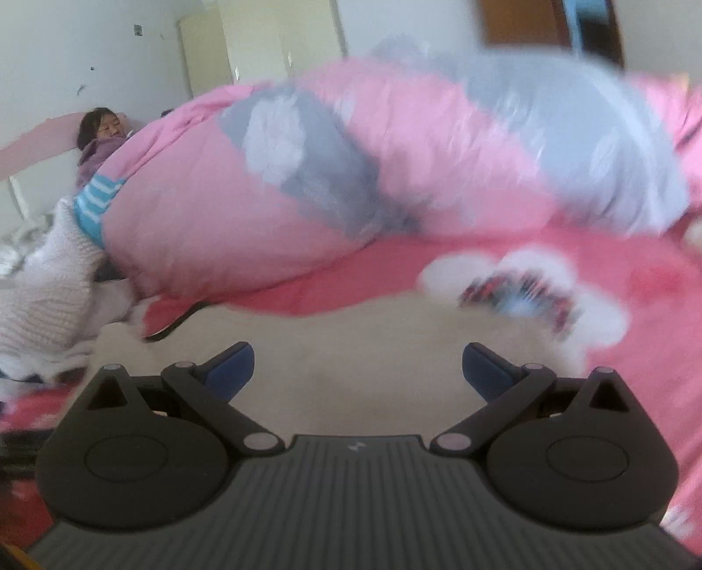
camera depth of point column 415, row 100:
32 centimetres
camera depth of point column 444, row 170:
33 centimetres
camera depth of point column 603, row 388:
7 centimetres
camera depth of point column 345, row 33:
177 centimetres
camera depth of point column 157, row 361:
25 centimetres
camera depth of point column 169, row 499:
4 centimetres
